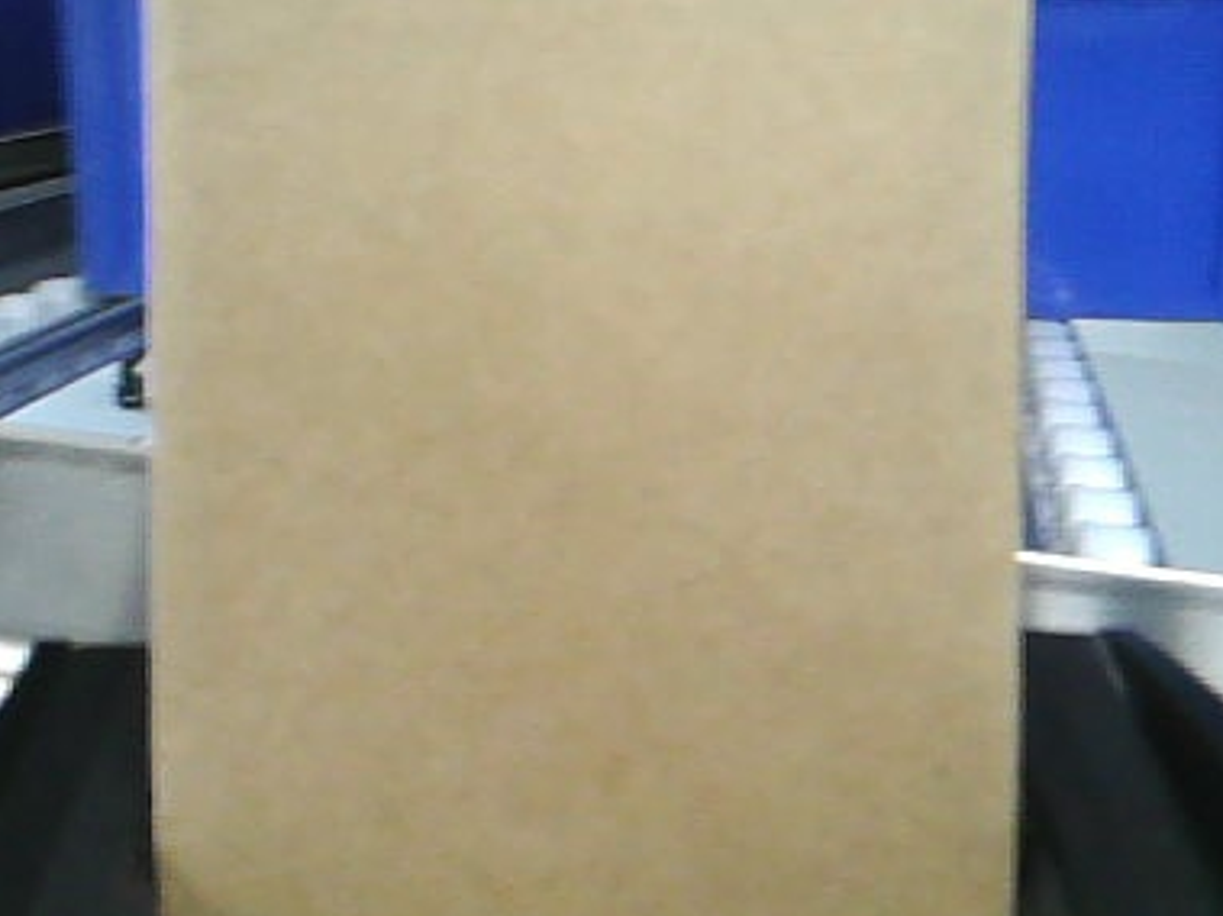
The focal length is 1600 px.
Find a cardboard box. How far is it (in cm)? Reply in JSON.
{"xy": [585, 327], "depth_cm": 8.6}
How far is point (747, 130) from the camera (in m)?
0.085
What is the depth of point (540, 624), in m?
0.088
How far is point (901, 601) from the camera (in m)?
0.087
